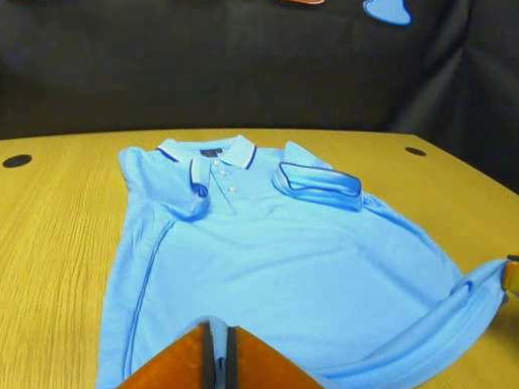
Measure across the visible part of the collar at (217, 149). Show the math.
Real size ≈ 15.2 cm
Edges: (162, 144), (254, 153)
Apparent size = √((254 − 162)² + (153 − 144)²) = 92 px
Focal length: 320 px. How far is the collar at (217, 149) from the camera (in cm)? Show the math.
Distance = focal length × real size ÷ apparent size = 320 × 15.2 ÷ 92 = 52.9 cm
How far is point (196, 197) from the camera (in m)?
0.37
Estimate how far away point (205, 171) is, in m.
0.44
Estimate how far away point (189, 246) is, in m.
0.30
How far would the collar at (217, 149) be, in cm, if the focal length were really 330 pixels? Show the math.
Distance = focal length × real size ÷ apparent size = 330 × 15.2 ÷ 92 = 54.5 cm
